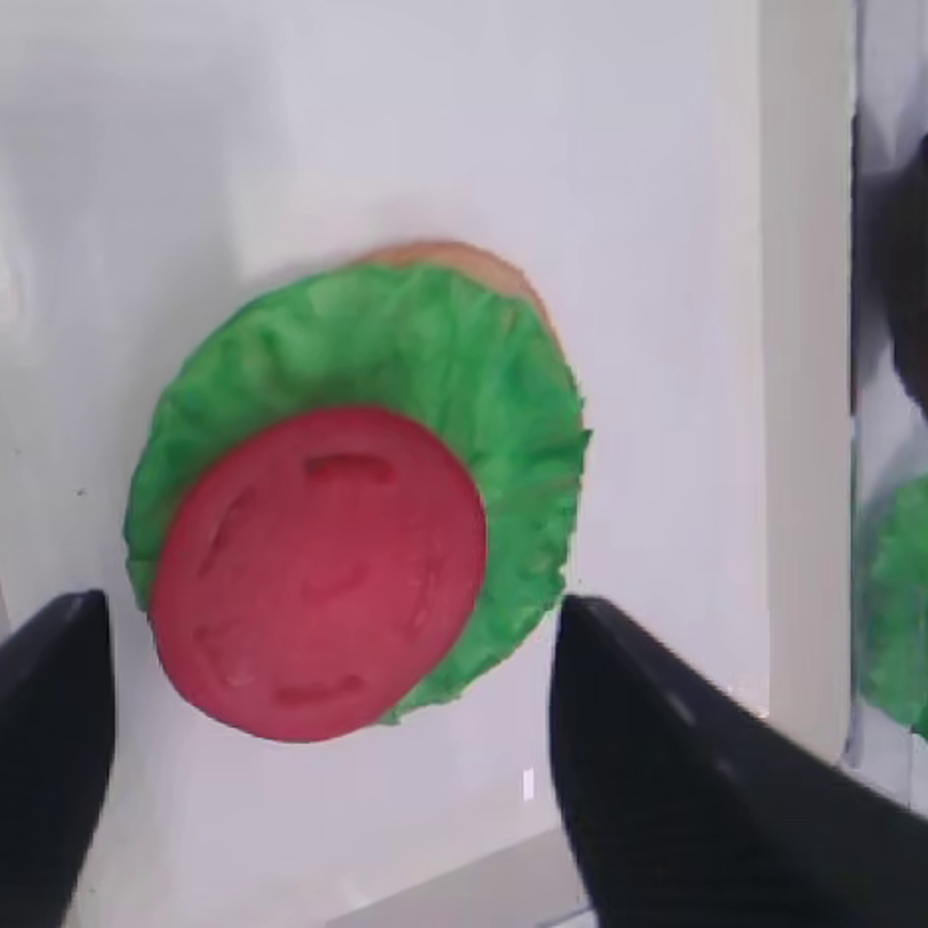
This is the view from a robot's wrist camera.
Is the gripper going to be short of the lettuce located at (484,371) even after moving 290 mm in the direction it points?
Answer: No
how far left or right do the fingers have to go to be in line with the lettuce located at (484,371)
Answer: 3.9 cm to the right
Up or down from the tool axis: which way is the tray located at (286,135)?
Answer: Up
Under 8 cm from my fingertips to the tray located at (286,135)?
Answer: No
